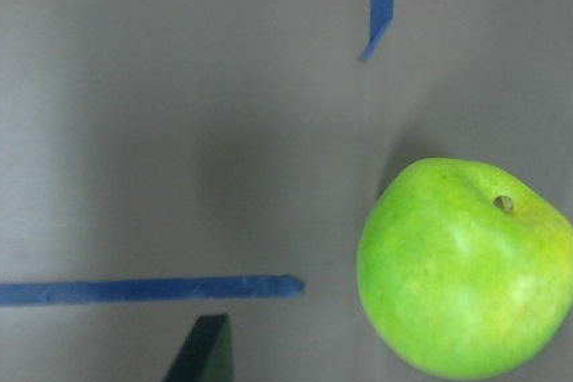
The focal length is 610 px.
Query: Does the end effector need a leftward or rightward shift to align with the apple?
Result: Right, as far as I can tell.
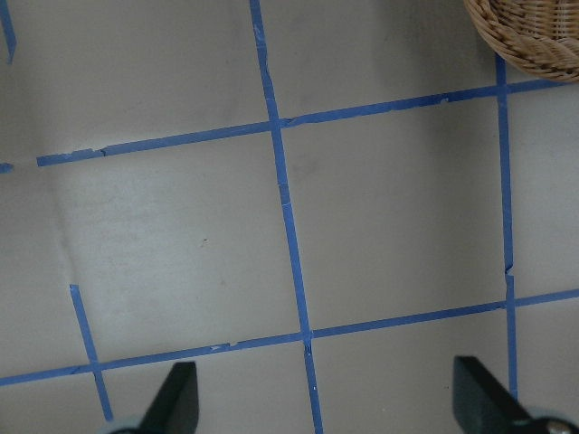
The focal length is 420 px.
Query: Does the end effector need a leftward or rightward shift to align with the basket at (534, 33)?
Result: Right, as far as I can tell.
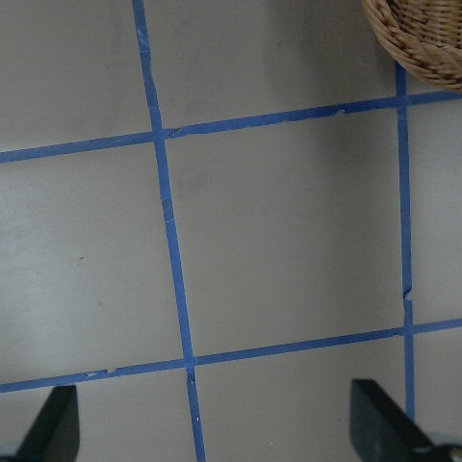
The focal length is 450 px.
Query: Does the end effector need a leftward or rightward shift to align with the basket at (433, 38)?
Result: Right, as far as I can tell.
